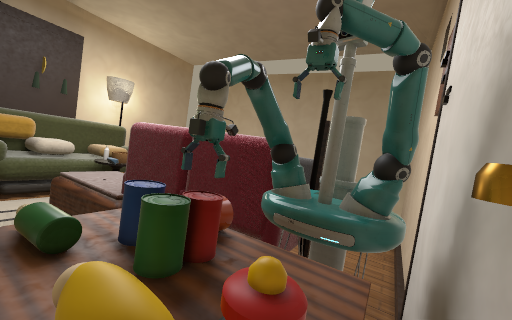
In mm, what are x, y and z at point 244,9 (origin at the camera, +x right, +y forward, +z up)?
(-159, 3263, 2078)

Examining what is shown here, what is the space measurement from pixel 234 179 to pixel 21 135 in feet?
11.77

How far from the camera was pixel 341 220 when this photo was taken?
72.6 centimetres

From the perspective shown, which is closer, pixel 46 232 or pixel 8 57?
pixel 46 232

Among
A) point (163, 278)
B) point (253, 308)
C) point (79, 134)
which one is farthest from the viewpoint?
point (79, 134)

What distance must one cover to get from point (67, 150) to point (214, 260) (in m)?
3.99

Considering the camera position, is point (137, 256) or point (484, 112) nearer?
point (137, 256)

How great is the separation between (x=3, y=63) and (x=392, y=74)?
629.5cm

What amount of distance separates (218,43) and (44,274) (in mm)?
4817

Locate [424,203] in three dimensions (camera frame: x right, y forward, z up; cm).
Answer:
(99.3, 139.2, -25.6)

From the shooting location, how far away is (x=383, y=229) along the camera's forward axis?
2.355 feet

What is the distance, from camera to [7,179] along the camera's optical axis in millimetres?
2801

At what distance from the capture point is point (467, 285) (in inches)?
21.50

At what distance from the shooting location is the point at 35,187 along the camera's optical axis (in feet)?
9.71

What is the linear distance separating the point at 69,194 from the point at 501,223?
9.995 ft

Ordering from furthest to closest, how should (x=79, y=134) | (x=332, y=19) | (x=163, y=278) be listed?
(x=79, y=134) → (x=332, y=19) → (x=163, y=278)

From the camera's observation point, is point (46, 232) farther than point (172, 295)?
Yes

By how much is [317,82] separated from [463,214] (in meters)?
5.15

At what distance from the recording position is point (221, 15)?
3.51 metres

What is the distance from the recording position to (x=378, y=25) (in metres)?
0.60

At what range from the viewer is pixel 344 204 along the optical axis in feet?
2.68

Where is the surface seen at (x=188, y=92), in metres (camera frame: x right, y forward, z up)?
(-1.747, 6.117, 1.747)

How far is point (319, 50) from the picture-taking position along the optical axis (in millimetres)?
590
